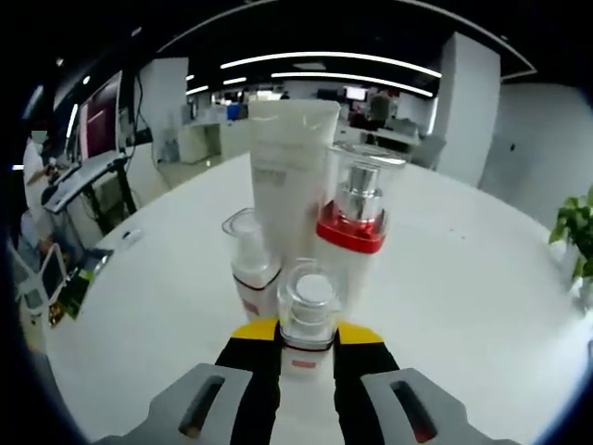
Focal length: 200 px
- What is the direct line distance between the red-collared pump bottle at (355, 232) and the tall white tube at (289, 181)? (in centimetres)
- 4.5 cm.
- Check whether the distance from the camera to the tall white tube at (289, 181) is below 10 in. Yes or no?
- Yes.
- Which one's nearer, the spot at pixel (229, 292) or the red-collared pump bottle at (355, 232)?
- The red-collared pump bottle at (355, 232).
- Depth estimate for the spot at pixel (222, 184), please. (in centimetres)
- 45.0 cm.
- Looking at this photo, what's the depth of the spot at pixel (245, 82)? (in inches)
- 142.2 in.
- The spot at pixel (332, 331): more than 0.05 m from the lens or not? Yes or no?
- Yes.
